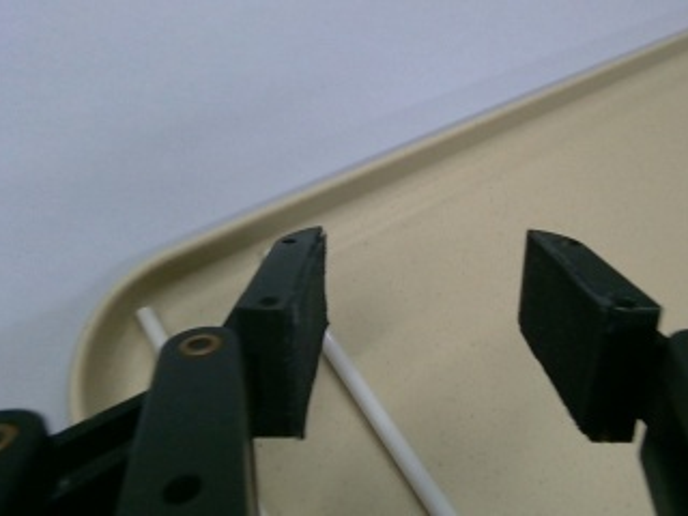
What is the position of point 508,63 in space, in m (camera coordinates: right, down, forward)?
(0.074, -0.088, 0.204)

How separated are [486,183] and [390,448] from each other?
10.0 centimetres

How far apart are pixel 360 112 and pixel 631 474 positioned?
0.15m

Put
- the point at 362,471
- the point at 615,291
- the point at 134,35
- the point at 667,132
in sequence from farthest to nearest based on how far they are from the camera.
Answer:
the point at 667,132, the point at 134,35, the point at 362,471, the point at 615,291

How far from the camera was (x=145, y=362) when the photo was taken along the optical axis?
12.1 centimetres

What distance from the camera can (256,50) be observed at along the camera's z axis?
0.18 meters

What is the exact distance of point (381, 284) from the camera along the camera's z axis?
0.477ft

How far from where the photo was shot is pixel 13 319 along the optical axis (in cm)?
12.6

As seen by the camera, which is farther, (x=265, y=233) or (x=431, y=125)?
(x=431, y=125)

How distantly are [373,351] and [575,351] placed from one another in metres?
0.07

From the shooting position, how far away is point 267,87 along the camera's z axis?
173 mm

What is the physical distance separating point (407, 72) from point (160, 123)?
0.10 metres

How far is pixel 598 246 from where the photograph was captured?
0.17 metres

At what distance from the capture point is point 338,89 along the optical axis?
179mm

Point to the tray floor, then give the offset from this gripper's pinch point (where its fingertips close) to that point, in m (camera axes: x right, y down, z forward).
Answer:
(676, 162), offset (0.130, -0.045, 0.086)

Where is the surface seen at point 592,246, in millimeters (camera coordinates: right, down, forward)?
(93, -4, 169)

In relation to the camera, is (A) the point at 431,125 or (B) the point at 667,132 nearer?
(A) the point at 431,125

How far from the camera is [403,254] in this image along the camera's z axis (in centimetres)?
15.1
